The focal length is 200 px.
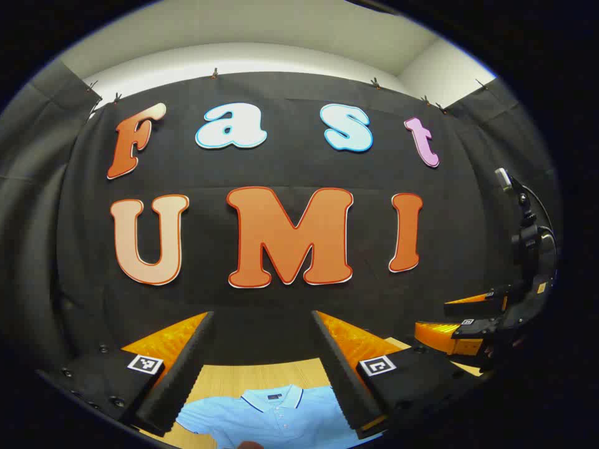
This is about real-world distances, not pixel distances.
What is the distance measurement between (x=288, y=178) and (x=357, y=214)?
24.5 cm

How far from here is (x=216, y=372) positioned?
0.47m

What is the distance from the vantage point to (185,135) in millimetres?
539

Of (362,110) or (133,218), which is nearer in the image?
(133,218)

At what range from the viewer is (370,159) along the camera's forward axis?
63.9cm

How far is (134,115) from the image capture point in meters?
0.50

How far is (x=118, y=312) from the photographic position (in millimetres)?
429

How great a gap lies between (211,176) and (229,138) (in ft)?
0.53

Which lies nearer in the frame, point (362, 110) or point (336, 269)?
point (336, 269)

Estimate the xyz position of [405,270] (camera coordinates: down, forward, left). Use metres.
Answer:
(0.178, 0.614, -0.380)

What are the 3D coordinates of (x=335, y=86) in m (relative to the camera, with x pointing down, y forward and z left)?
(-0.686, 0.674, -0.196)

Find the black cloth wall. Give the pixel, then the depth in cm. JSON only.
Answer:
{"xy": [264, 168], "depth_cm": 58.1}

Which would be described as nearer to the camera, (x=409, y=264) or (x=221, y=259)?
(x=221, y=259)

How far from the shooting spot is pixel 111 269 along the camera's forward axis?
1.476 ft

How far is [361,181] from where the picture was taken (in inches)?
24.46

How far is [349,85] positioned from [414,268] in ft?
2.97

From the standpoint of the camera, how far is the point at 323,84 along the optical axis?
2.177 ft

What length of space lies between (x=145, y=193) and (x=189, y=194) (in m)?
0.17
